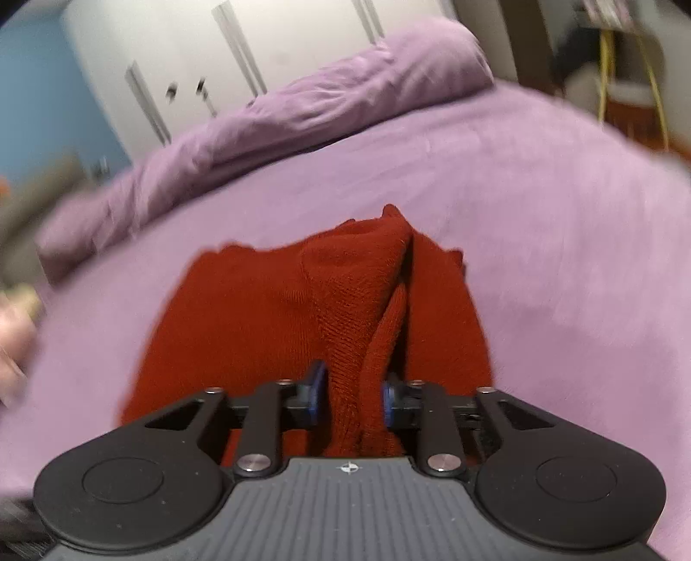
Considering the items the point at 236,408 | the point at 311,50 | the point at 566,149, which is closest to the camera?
the point at 236,408

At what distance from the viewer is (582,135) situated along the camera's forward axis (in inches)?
12.03

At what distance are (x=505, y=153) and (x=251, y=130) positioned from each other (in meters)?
0.539

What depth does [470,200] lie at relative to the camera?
28.3 centimetres

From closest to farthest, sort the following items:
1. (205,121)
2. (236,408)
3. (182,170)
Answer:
(236,408) → (182,170) → (205,121)

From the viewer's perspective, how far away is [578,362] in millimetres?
140

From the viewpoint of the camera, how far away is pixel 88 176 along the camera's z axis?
1.413 metres

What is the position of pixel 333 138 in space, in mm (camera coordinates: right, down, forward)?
(-32, -334, 638)

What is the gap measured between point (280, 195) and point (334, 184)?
0.350ft

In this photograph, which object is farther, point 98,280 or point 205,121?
point 205,121

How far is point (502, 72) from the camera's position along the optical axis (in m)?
2.622

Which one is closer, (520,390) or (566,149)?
(520,390)

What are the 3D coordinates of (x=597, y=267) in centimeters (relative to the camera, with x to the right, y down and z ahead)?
(17.2, -1.8, 17.4)

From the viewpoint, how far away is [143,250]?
0.637 metres

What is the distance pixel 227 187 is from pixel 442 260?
0.656 m

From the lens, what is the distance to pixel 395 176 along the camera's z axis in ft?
1.252

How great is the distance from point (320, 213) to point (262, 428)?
0.338 meters

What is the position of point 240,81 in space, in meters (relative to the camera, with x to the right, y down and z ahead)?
(-0.680, -1.336, 1.632)

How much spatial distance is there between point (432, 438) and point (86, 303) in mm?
809

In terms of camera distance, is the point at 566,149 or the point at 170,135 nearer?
the point at 566,149

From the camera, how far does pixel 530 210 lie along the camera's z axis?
242 mm

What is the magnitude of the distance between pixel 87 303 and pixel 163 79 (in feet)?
6.167

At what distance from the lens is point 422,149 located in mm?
422
